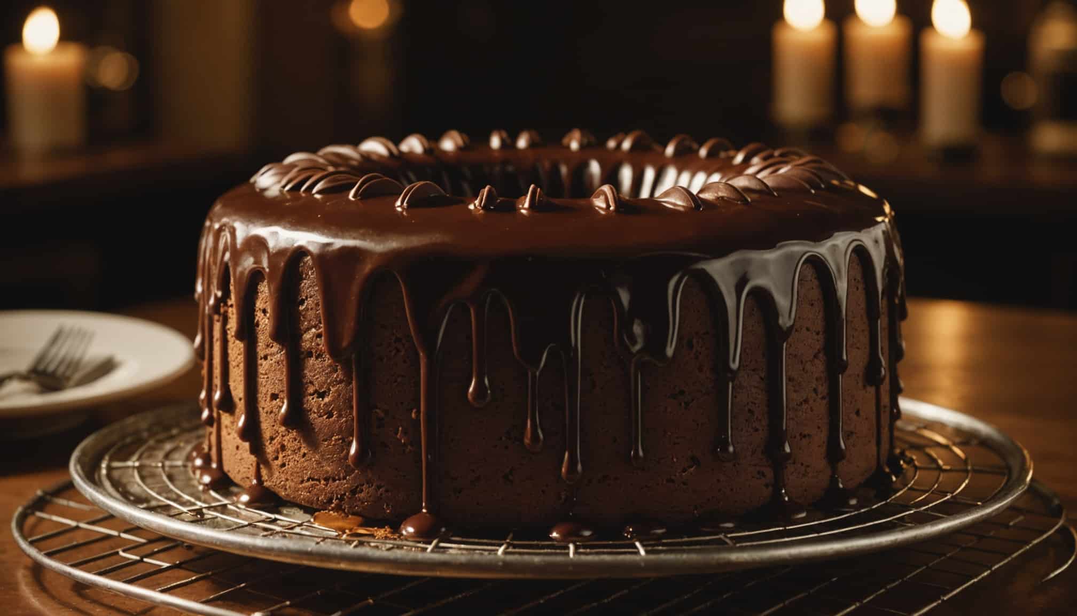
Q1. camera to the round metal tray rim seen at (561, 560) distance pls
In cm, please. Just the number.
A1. 59.3

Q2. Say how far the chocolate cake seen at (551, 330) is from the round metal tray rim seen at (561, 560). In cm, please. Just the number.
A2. 10.2

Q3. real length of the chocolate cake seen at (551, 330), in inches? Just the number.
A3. 9.9

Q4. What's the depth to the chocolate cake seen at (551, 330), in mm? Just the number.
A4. 667

